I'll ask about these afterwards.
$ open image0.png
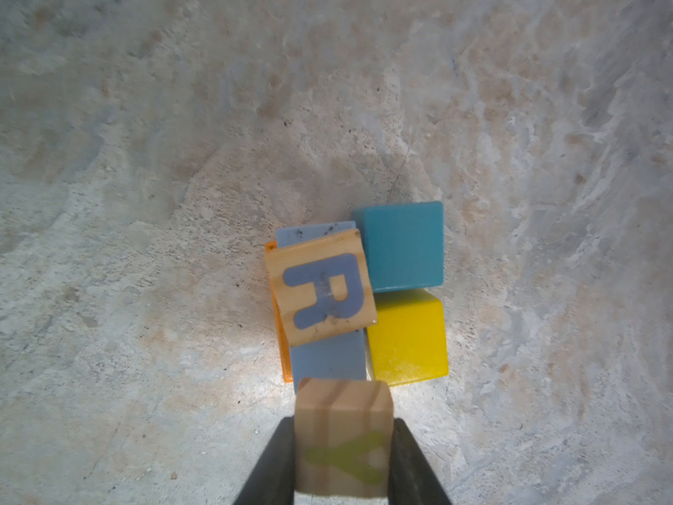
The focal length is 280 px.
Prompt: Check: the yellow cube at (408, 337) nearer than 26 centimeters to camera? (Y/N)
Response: Y

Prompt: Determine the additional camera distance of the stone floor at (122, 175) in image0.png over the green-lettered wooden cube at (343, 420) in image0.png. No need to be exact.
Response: 4 centimeters

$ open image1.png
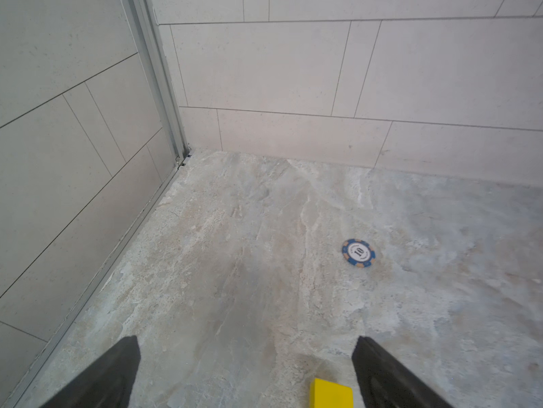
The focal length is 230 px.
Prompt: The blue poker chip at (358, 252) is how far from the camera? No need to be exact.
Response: 31 centimeters

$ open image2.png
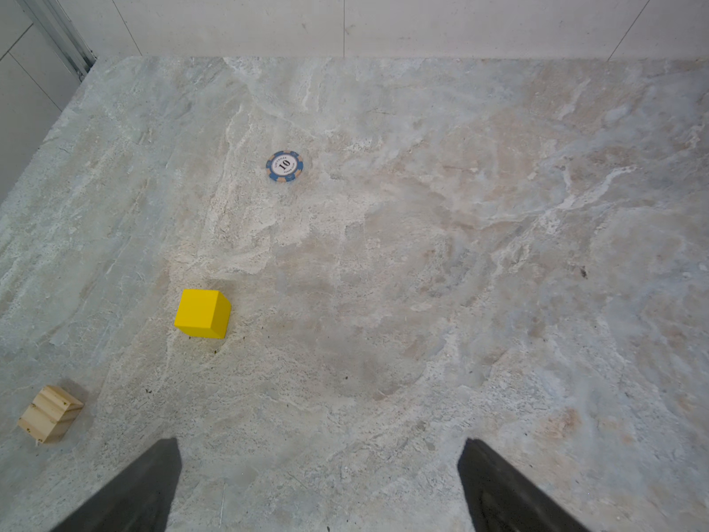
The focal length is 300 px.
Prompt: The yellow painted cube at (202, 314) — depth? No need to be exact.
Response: 22 centimeters

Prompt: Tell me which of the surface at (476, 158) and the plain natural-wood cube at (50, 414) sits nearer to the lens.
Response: the plain natural-wood cube at (50, 414)

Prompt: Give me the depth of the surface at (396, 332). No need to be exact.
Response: 25 centimeters

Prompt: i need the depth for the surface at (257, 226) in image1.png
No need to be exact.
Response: 34 centimeters

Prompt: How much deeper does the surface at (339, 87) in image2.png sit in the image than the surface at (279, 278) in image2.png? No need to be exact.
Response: 12 centimeters

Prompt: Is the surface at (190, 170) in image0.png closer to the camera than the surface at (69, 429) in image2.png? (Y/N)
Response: Y

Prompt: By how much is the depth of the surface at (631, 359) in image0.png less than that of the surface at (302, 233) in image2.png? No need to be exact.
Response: 14 centimeters

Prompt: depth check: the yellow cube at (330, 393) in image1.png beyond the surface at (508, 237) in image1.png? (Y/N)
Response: N

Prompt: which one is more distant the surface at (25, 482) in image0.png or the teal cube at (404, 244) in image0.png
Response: the surface at (25, 482) in image0.png

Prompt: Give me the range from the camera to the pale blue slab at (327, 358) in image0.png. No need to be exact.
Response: 10 centimeters

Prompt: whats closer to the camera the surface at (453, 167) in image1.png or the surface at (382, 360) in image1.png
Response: the surface at (382, 360) in image1.png

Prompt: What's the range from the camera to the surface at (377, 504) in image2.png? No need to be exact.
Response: 19 centimeters

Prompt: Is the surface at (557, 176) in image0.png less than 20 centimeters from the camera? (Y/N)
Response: Y

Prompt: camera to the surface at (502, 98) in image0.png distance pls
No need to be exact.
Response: 13 centimeters

